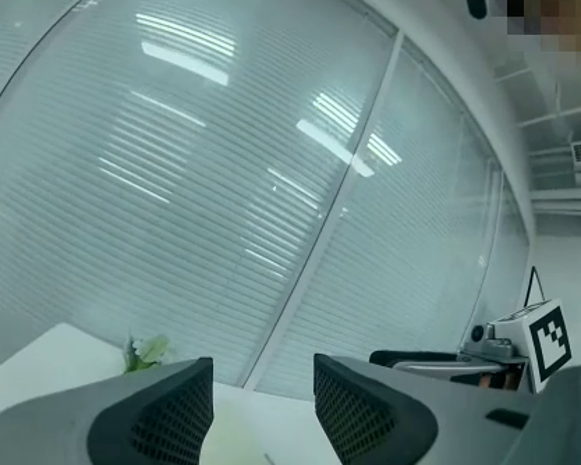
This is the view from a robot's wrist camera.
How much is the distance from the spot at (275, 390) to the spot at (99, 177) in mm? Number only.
753
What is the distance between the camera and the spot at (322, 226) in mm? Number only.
603
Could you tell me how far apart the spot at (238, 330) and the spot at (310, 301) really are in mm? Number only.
214
